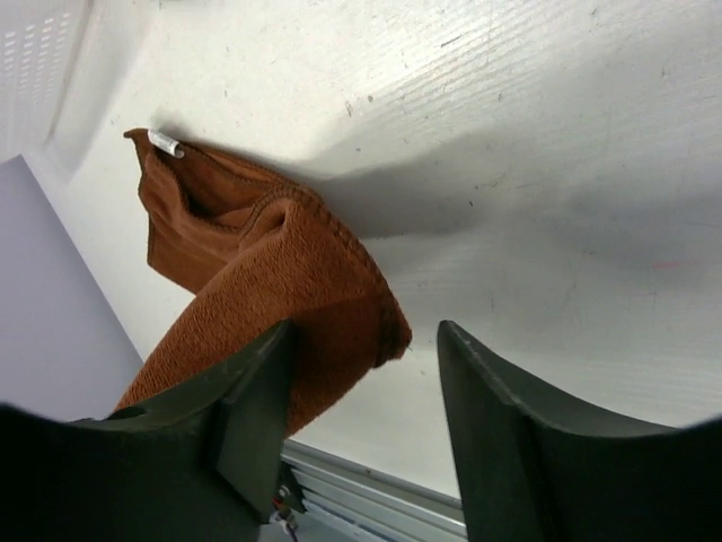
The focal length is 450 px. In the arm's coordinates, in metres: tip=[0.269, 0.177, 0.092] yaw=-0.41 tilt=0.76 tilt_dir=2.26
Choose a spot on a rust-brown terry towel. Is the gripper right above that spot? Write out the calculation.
Rust-brown terry towel: at (244, 209)
Going straight down, the gripper lands at: (375, 324)
Offset right in the image ≈ -0.158 m
Offset up in the image ≈ -0.020 m, ignoring height (the point only appears above the landing spot because of the viewpoint)
Image right, in the arm's axes = (cos(yaw), sin(yaw)) = (cos(-0.41), sin(-0.41)) = (0.917, -0.399)
Image up, in the arm's axes = (-sin(yaw), cos(yaw)) = (0.399, 0.917)
Move = offset right × image right + offset up × image up = -0.158 × (0.917, -0.399) + (-0.020) × (0.399, 0.917) = (-0.153, 0.045) m
Target = tip + move = (0.269, 0.177) + (-0.153, 0.045) = (0.116, 0.222) m
Distance to move = √((-0.153)² + 0.045²) = 0.159 m
Lined up (within 0.02 m)? 0.159 ≥ 0.02, so no
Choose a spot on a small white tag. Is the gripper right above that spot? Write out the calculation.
Small white tag: at (166, 143)
Going straight down, the gripper lands at: (375, 324)
Offset right in the image ≈ -0.237 m
Offset up in the image ≈ 0.010 m
Image right, in the arm's axes = (cos(yaw), sin(yaw)) = (cos(-0.41), sin(-0.41)) = (0.917, -0.399)
Image up, in the arm's axes = (-sin(yaw), cos(yaw)) = (0.399, 0.917)
Move = offset right × image right + offset up × image up = -0.237 × (0.917, -0.399) + 0.010 × (0.399, 0.917) = (-0.213, 0.104) m
Target = tip + move = (0.269, 0.177) + (-0.213, 0.104) = (0.056, 0.281) m
Distance to move = √((-0.213)² + 0.104²) = 0.237 m
Lined up (within 0.02 m)? 0.237 ≥ 0.02, so no
